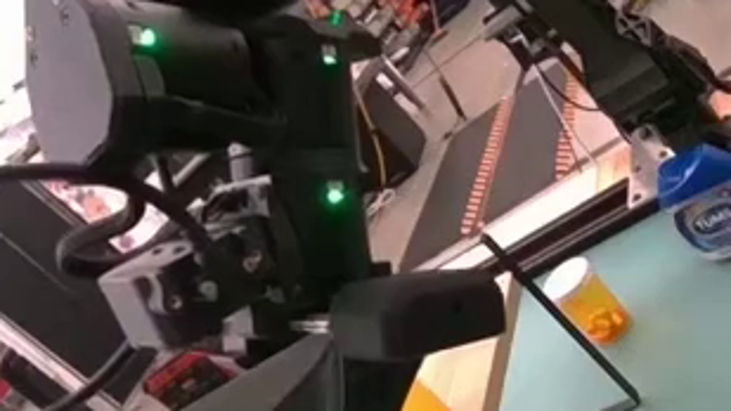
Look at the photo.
What distance separates the spot at 327,239 from the camera? -> 12.8 inches.
What distance separates the spot at 53,369 from the camera? -> 145.6 inches.
What distance separates the spot at 131,159 from the camera? -> 11.3 inches.
What distance separates the spot at 34,220 from the camera? -> 147.6 inches.
What distance separates the spot at 140,265 from the camera? -> 11.8 inches.
What distance separates the spot at 214,112 from the camera? -> 11.7 inches.
From where this photo was taken, how far away is the spot at 483,98? -> 169.2 inches.
